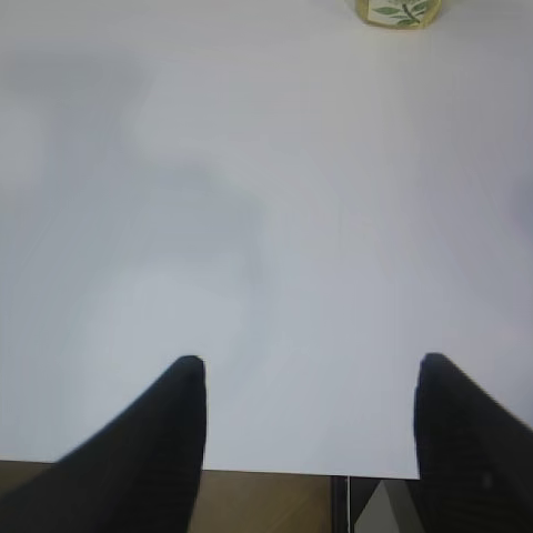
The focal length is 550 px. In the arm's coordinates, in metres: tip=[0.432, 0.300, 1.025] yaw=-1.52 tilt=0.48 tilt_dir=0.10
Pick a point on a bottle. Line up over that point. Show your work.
Bottle: at (422, 16)
Going straight down, the gripper lands at: (313, 335)
Error right in the picture ≈ 0.074 m
Error up in the picture ≈ 0.221 m
Picture right, in the arm's axes = (cos(yaw), sin(yaw)) = (cos(-1.52), sin(-1.52)) = (0.051, -0.999)
Picture up, in the arm's axes = (-sin(yaw), cos(yaw)) = (0.999, 0.051)
Move = error right * picture right + error up * picture up = 0.074 * (0.051, -0.999) + 0.221 * (0.999, 0.051) = (0.225, -0.063) m
New position = tip + move = (0.432, 0.300) + (0.225, -0.063) = (0.657, 0.237) m
Distance to move = sqrt(0.225^2 + (-0.063)^2) = 0.234 m
Lined up to begin with (within 0.02 m)? 0.234 >= 0.02, so no
